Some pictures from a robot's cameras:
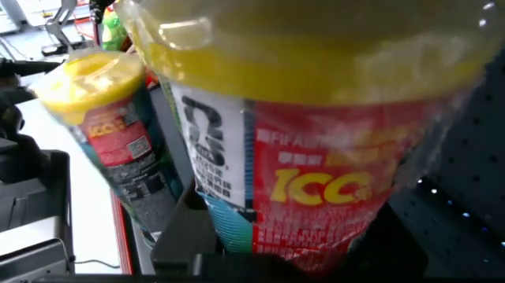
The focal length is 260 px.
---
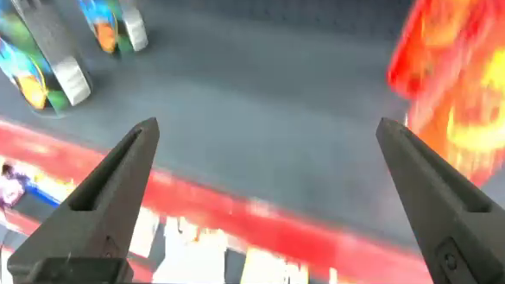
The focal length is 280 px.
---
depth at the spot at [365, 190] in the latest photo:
0.260 meters
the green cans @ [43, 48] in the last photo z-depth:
0.238 meters
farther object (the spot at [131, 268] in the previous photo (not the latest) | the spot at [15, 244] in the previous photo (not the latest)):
The spot at [15, 244] in the previous photo (not the latest)
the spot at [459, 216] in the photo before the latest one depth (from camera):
0.274 meters
